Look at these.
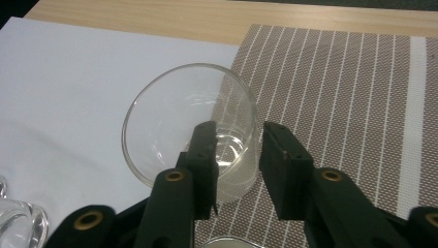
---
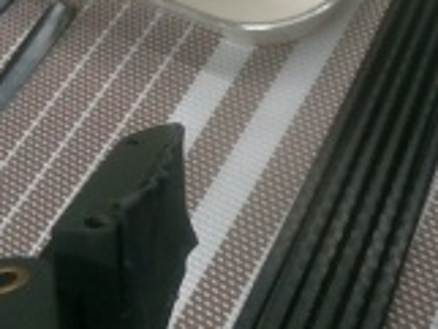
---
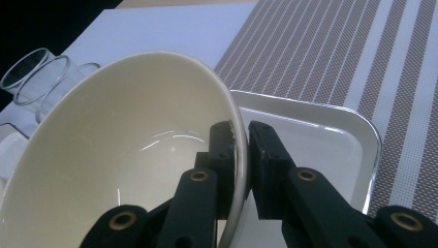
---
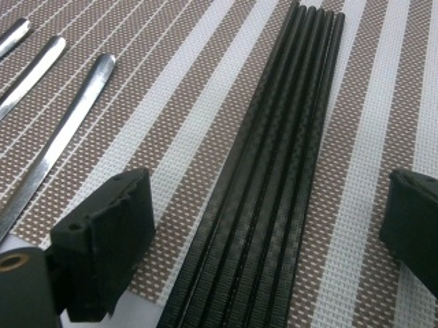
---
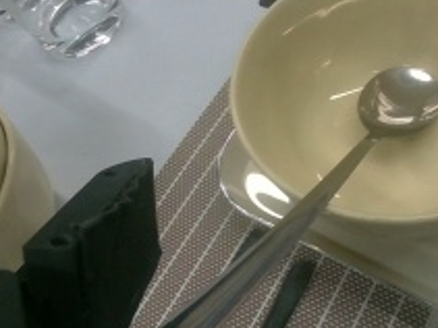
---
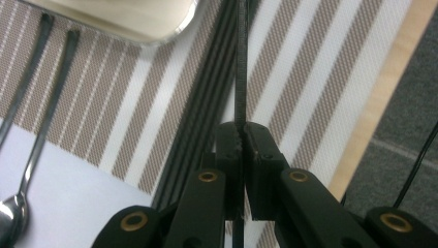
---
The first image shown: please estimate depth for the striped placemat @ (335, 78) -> 0.200 meters
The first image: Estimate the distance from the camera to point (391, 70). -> 0.190 meters
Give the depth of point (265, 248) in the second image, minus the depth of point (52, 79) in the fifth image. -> -0.157 meters
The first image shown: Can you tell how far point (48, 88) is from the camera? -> 0.291 meters
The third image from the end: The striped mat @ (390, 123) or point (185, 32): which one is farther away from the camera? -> Point (185, 32)
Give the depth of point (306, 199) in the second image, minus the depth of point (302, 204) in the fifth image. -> 0.021 meters
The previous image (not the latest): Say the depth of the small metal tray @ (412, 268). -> 0.184 meters
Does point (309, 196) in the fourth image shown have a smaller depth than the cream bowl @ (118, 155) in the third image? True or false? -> True
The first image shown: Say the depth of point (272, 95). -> 0.208 meters
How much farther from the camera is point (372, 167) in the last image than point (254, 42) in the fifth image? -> 0.539 meters
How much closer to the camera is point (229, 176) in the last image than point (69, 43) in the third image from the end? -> 0.078 meters
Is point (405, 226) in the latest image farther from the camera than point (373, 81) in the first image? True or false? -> False
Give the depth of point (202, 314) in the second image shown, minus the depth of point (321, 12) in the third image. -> -0.110 meters
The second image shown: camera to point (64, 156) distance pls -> 0.182 meters
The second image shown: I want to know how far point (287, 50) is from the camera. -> 0.183 meters
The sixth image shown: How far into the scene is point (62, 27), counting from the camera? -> 0.170 meters
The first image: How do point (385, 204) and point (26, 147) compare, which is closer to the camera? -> Point (385, 204)
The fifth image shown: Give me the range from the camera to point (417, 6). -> 0.191 meters
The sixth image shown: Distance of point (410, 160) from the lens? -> 0.704 meters
